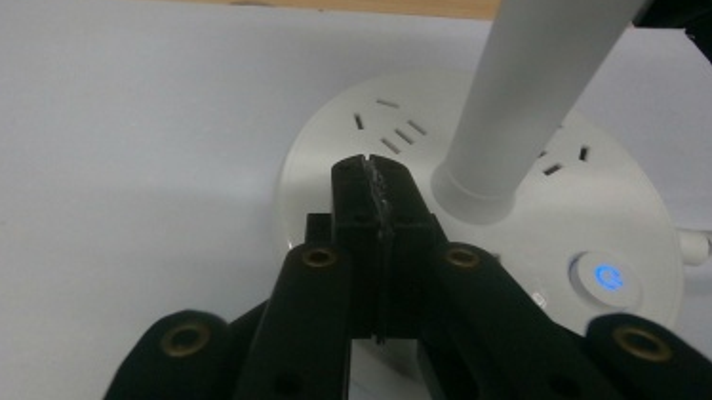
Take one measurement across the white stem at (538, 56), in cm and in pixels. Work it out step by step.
True span ≈ 2.2 cm
Opposite edges: (494, 26), (583, 88)
Span in pixels = √((583 − 494)² + (88 − 26)²) = 108 px
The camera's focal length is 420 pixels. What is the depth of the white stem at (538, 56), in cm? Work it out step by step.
Distance from the camera = focal length × true span ÷ span in pixels = 420 × 2.2 ÷ 108 = 8.6 cm
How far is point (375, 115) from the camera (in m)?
0.147
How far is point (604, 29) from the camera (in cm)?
7.4
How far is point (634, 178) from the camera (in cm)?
13.1
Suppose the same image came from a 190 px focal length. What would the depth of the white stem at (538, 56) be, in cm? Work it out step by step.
Distance from the camera = focal length × true span ÷ span in pixels = 190 × 2.2 ÷ 108 = 3.9 cm
